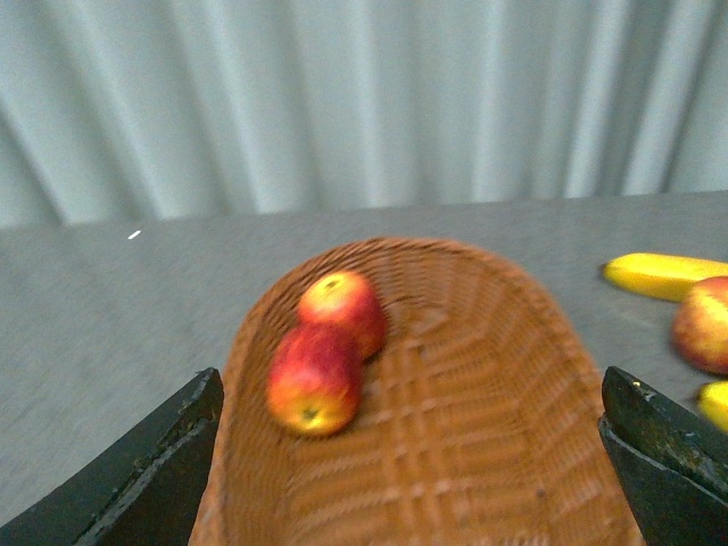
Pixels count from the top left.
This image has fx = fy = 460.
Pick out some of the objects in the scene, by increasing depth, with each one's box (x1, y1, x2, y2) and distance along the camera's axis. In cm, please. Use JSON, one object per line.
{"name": "red apple", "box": [266, 323, 362, 436], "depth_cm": 28.5}
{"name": "yellow banana", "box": [697, 381, 728, 432], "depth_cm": 29.9}
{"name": "brown wicker basket", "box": [190, 238, 644, 546], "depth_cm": 31.1}
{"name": "red apple", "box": [671, 276, 728, 374], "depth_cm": 33.0}
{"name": "red apple", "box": [298, 271, 388, 359], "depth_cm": 33.8}
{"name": "yellow banana", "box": [602, 253, 728, 301], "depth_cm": 39.2}

